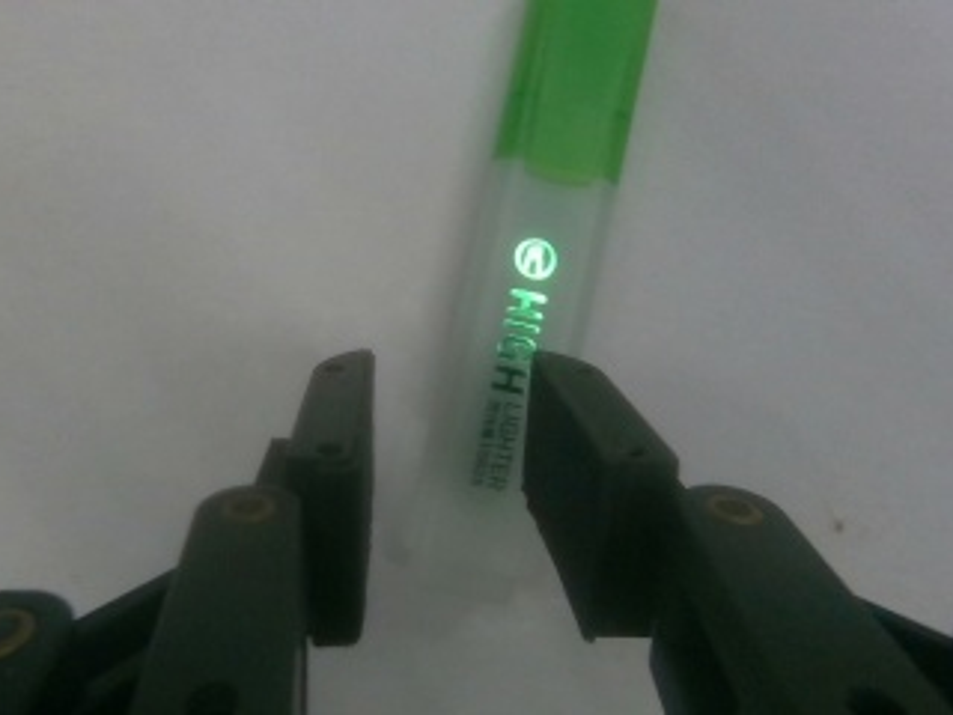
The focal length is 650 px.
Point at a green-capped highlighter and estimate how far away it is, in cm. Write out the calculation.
Position in the image: (469, 534)
Edges: (469, 277), (589, 302)
Size in the image = sqrt((589 - 469)**2 + (302 - 277)**2) = 123 px
Actual size ~ 2.6 cm
Distance = focal length * actual size / size in the image = 650 * 2.6 / 123 = 13.7 cm
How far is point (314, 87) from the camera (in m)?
0.141
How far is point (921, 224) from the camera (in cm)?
14.0
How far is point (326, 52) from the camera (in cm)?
14.1
